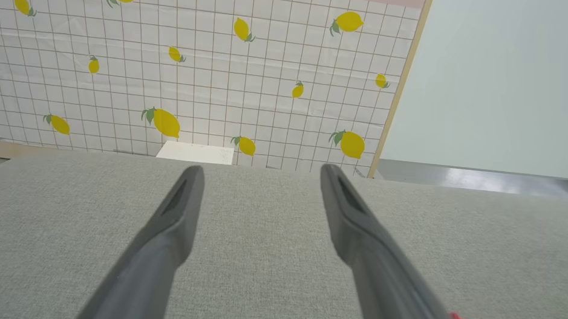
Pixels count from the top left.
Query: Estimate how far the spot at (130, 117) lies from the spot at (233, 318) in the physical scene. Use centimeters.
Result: 82.9
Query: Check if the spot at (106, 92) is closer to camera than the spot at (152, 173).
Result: No
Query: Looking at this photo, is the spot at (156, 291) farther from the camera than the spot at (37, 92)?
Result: No
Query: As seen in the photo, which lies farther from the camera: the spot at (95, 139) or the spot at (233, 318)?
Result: spot at (95, 139)
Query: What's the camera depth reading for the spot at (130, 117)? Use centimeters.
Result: 87.2
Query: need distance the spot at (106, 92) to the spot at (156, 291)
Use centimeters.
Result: 94.3
